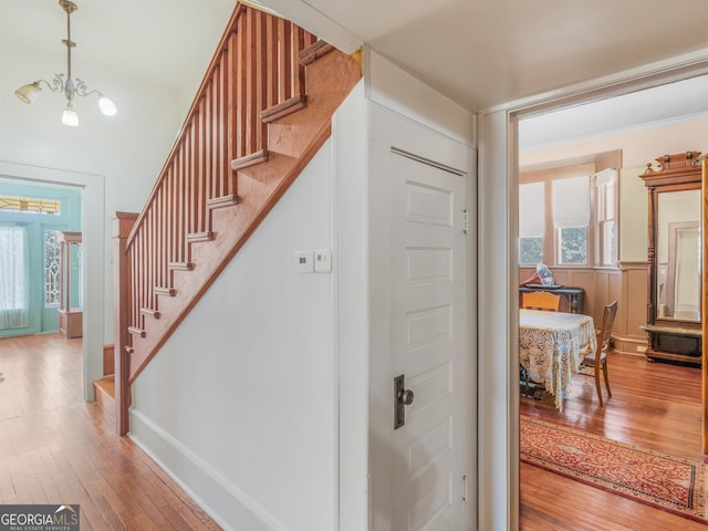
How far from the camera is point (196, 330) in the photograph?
2156mm

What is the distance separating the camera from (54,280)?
736cm

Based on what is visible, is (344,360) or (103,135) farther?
(103,135)

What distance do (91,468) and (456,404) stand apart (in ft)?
7.93

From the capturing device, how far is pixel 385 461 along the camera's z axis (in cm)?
122

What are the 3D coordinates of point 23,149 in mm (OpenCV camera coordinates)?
(-3011, -1054, 3348)

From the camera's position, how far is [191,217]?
218 centimetres

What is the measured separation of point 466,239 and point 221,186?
1267 mm

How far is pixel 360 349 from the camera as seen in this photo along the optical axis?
3.86 ft

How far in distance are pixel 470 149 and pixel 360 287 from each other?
91 centimetres

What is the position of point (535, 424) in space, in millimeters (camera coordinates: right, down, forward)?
(1478, 1289, 2982)

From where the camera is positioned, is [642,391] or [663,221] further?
[663,221]

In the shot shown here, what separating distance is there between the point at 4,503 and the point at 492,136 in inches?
126

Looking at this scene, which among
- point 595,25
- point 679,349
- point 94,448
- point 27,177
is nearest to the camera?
point 595,25

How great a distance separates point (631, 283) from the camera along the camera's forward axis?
5.01 metres

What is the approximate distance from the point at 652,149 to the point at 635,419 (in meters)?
3.67

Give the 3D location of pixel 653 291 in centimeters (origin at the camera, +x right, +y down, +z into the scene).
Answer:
(368, 32, 452)

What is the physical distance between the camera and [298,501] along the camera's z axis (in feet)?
5.01

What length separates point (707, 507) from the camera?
200cm

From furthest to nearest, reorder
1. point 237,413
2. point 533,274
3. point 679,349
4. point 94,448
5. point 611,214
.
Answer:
1. point 533,274
2. point 611,214
3. point 679,349
4. point 94,448
5. point 237,413

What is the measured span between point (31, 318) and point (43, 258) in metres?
1.15

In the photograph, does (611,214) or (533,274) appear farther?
(533,274)

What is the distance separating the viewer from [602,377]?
4129 millimetres
